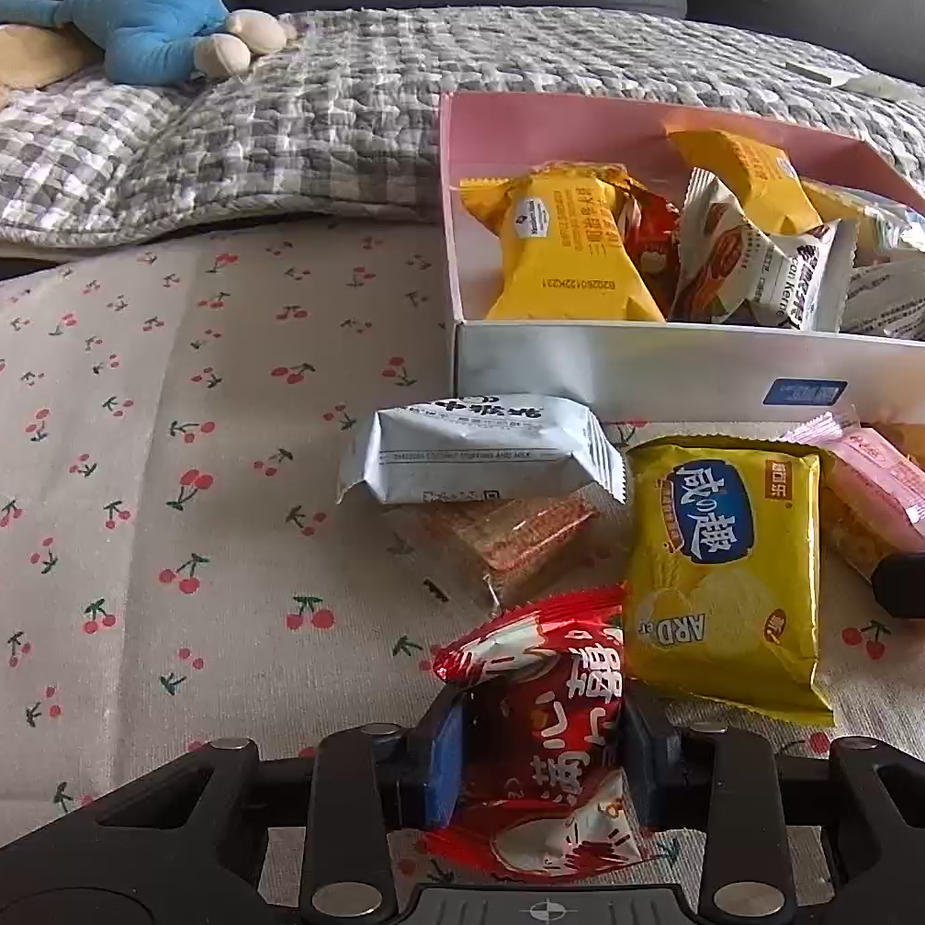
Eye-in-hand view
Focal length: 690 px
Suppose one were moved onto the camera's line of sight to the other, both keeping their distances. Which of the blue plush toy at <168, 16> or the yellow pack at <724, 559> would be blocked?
the blue plush toy
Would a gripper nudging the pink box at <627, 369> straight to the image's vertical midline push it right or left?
left
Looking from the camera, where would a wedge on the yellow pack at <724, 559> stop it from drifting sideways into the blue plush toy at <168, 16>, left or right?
left
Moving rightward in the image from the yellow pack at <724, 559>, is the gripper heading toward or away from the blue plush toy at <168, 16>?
away from
